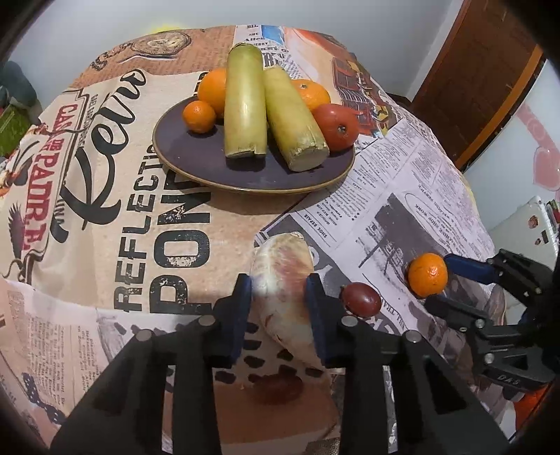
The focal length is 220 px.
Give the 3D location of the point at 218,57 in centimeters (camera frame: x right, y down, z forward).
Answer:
(-10.9, -29.9, 28.6)

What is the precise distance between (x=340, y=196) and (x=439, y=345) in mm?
166

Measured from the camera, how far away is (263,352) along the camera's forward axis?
0.110 meters

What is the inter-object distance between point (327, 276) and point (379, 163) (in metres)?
0.146

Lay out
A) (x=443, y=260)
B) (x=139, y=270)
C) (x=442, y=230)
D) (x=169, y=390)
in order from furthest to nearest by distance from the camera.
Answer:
(x=442, y=230) → (x=443, y=260) → (x=139, y=270) → (x=169, y=390)

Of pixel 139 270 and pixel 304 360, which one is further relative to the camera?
pixel 139 270

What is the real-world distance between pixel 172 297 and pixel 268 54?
401 mm

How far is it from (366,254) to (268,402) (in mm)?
125

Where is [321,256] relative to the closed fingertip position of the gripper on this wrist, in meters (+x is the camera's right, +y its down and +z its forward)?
(0.030, -0.013, 0.019)

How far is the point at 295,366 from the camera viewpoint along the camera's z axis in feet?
0.352

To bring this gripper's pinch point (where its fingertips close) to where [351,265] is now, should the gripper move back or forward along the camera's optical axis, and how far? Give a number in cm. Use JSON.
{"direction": "forward", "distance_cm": 2.0}

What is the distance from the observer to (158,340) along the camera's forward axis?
0.211 ft

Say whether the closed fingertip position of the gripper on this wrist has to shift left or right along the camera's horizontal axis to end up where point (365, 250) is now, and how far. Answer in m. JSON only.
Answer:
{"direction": "right", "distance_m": 0.067}

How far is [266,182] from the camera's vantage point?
0.152 m

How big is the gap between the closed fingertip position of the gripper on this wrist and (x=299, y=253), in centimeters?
2.1

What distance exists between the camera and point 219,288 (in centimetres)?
12.7

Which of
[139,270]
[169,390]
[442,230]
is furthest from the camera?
[442,230]

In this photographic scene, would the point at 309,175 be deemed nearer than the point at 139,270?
No

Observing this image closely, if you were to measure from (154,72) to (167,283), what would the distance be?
1.072ft

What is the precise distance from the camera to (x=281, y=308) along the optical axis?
0.106 metres

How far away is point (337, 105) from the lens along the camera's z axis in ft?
0.559

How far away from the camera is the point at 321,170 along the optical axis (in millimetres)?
177

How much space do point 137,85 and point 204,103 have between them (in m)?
0.164

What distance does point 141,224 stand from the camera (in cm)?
13.6

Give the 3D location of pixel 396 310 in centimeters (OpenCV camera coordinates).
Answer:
(8.9, 6.5, 13.8)

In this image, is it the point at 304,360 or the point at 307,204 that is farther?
the point at 307,204

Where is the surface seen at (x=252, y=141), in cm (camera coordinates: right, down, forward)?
(-2.0, -6.0, 14.5)
